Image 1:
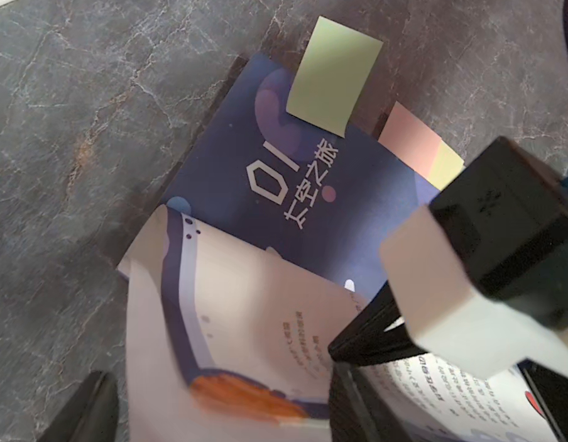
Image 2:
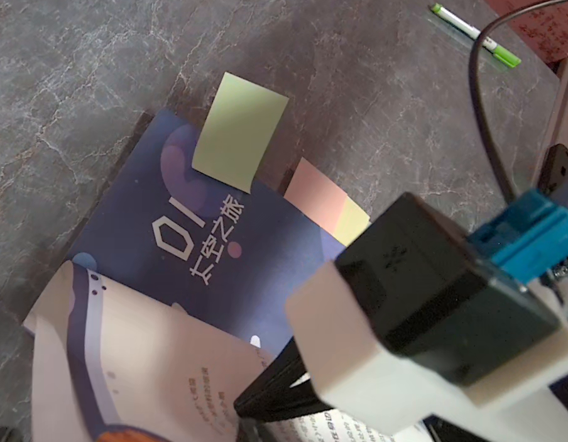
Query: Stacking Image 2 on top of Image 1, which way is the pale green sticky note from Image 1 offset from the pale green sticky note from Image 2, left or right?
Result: right
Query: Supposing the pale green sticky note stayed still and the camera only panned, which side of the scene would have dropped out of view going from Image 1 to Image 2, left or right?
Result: left
